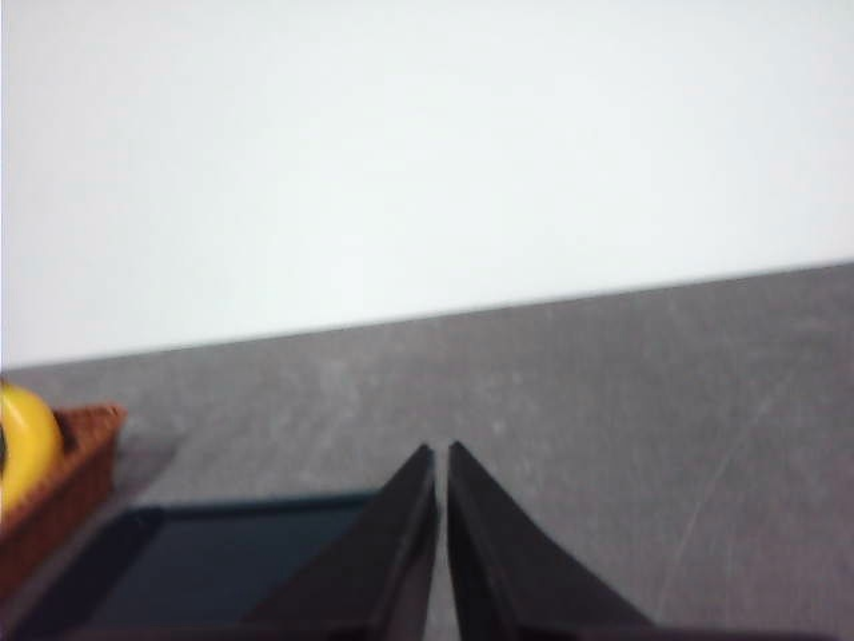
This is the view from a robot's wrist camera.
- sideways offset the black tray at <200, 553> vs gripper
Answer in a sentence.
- It's 16.8 cm left.
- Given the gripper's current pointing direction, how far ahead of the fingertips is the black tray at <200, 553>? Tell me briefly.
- Estimated 23.6 cm.
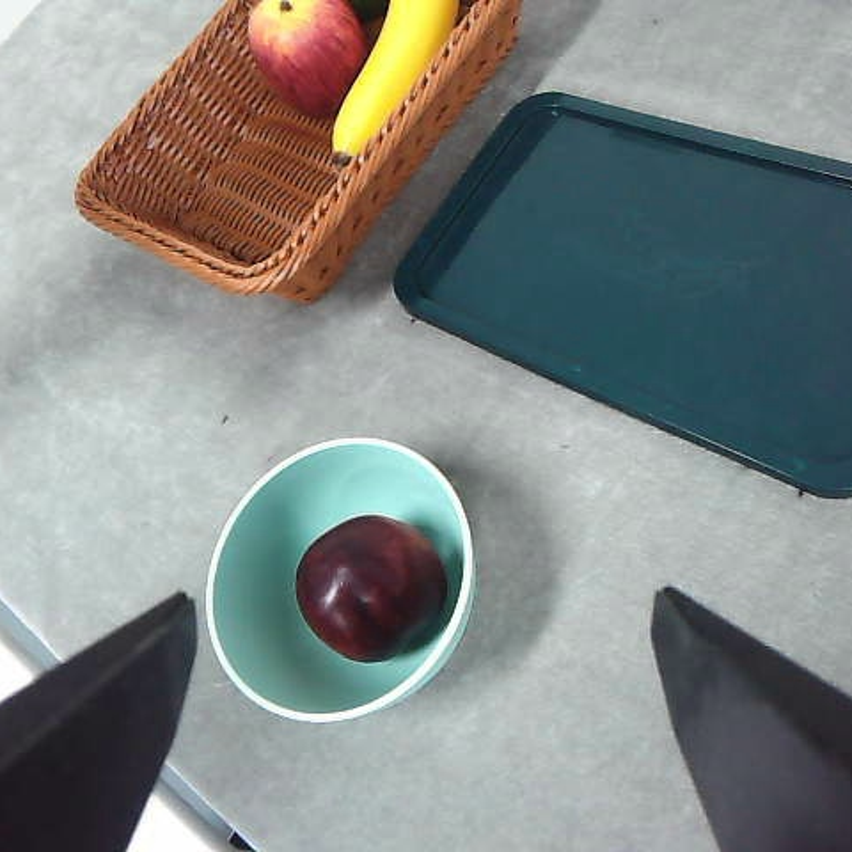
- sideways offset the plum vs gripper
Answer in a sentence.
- It's 2.2 cm left.
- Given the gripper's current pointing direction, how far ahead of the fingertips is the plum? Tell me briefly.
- Estimated 16.6 cm.
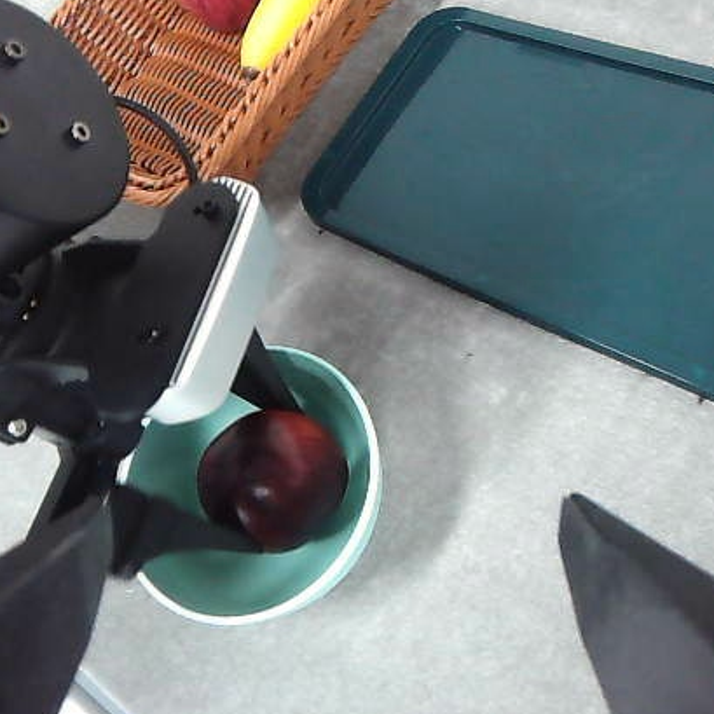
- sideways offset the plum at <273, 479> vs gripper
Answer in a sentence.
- It's 2.4 cm left.
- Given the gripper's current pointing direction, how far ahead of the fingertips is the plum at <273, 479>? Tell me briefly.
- Estimated 15.5 cm.
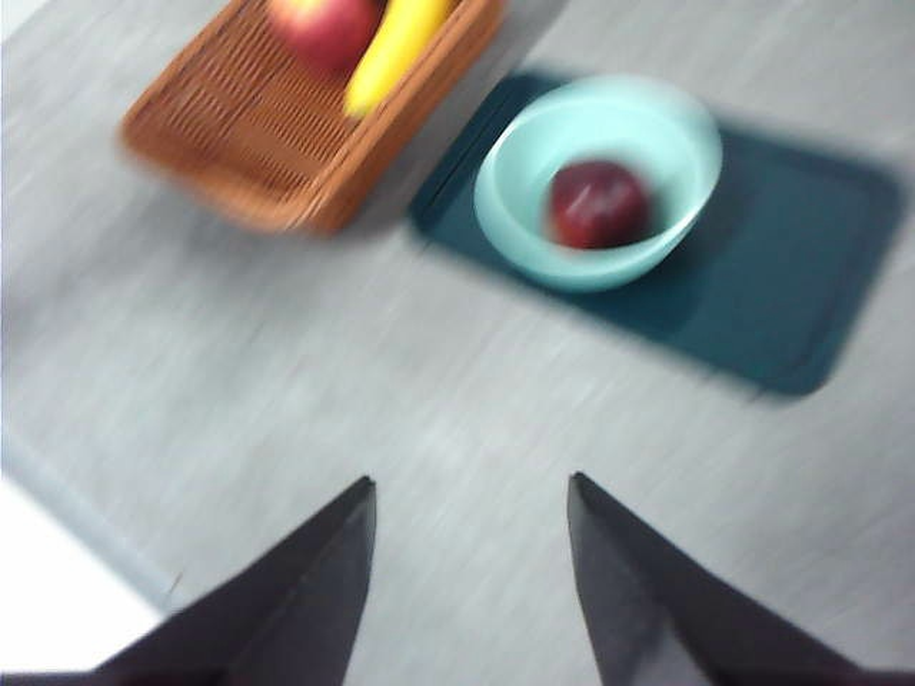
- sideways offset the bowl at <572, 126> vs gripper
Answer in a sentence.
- It's 6.2 cm right.
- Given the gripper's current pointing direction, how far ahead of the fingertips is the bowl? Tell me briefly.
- Estimated 30.2 cm.
